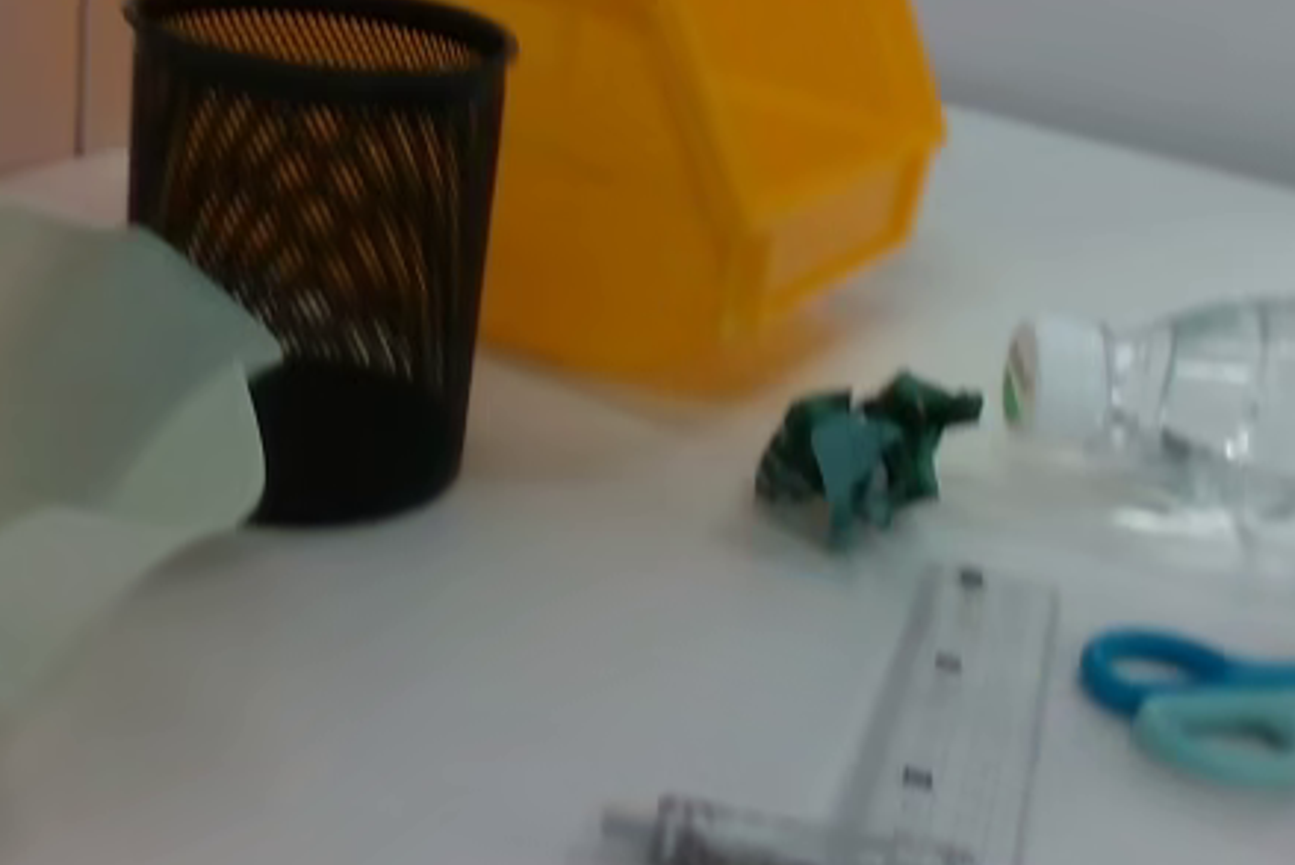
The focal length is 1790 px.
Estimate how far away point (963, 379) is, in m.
0.530
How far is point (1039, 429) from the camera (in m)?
0.433
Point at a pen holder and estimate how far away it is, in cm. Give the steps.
Position in the image: (323, 284)
Edges: (175, 250), (488, 250)
Size in the image = 488 - 175 = 313 px
Real size: about 6.6 cm
Distance = focal length * real size / size in the image = 1790 * 6.6 / 313 = 37.7 cm
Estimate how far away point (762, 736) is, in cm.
33.6
